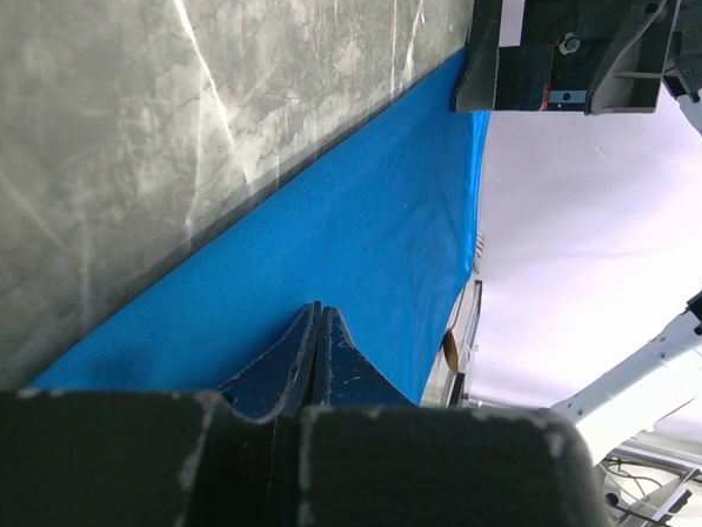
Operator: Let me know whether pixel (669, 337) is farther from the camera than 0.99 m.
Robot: No
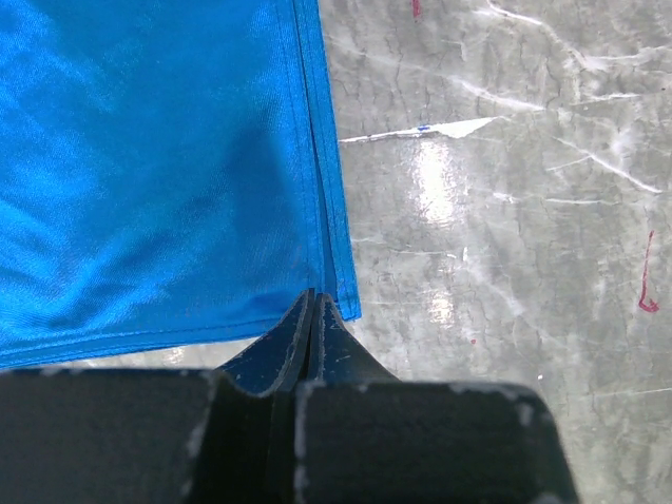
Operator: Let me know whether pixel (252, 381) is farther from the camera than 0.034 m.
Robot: Yes
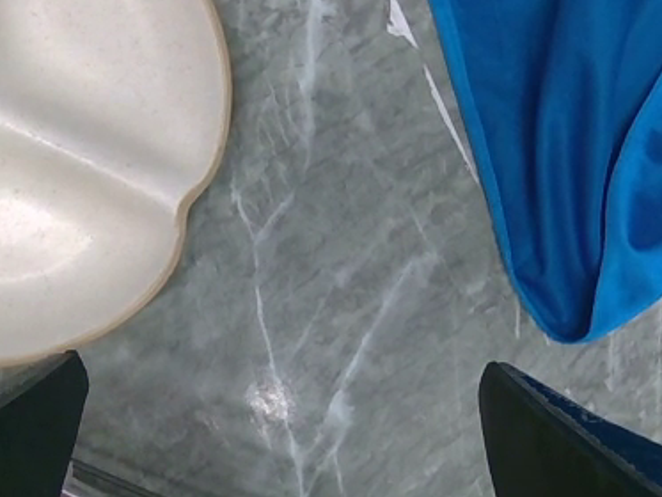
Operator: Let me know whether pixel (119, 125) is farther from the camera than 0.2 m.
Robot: Yes
